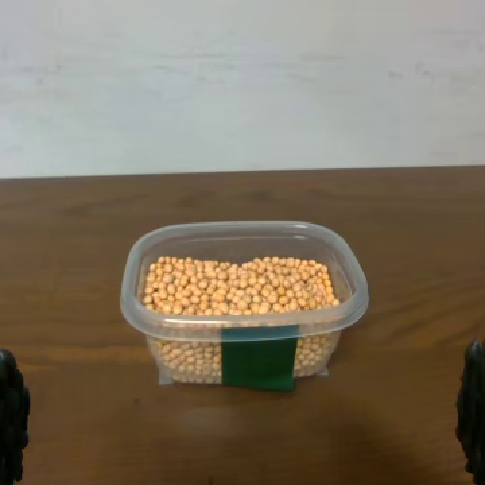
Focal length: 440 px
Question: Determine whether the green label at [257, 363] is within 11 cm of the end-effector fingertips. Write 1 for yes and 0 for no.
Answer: 0

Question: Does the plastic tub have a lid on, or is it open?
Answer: Open, with no lid on

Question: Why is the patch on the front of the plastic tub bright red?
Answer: It isn't red; it's dark green.

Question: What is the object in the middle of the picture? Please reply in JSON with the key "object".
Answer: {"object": "clear plastic tub of small round tan beans or peas"}

